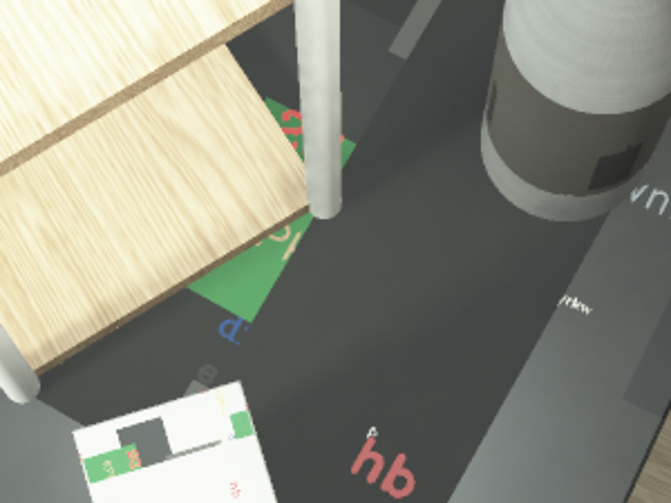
Q: What distance is the spot at pixel (370, 97) from the camera at (inches)? Number only.
A: 38.9
Q: Which is farther from the spot the photo was taken from, the spot at pixel (1, 97) or the spot at pixel (110, 334)?
A: spot at pixel (110, 334)
Q: Report the depth value at the spot at pixel (515, 126). Report lengths in inches. Number only.
A: 34.9
Q: Is the spot at pixel (144, 269) out past 60 in from the camera?
A: no
Q: The spot at pixel (1, 97) from the spot at pixel (508, 403), distance (inches)? Number only.
A: 13.1
